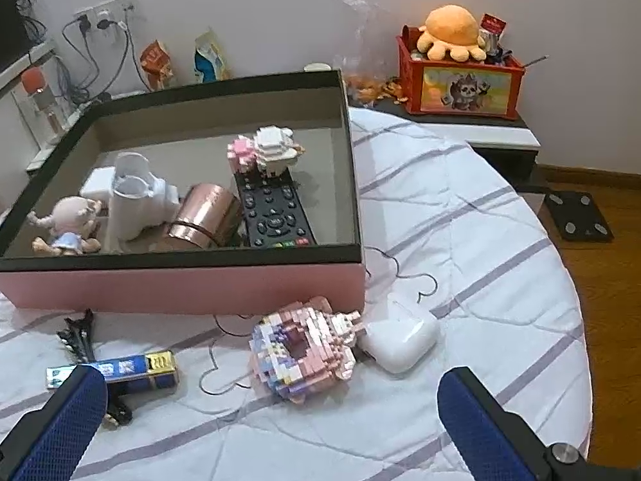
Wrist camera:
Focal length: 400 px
<question>Please check if the pink brick donut at [300, 355]'s width goes beyond 1.3 in.</question>
<answer>yes</answer>
<question>Calculate the distance from the red toy bin at [461, 85] to the remote at [274, 213]. Measure in inches. Leave out the unit.</question>
<answer>34.1</answer>
<question>Camera-to-white earbud case at [400, 335] range? Measure in inches. Leave out the unit.</question>
<answer>8.1</answer>
<question>Okay, the pink box at [181, 290] versus the red toy bin at [461, 85]: which one's closer to the camera?</question>
<answer>pink box</answer>
<question>checking depth order, the blue stick at [123, 371] or the copper cup at [204, 220] nearer the camera?</question>
<answer>blue stick</answer>
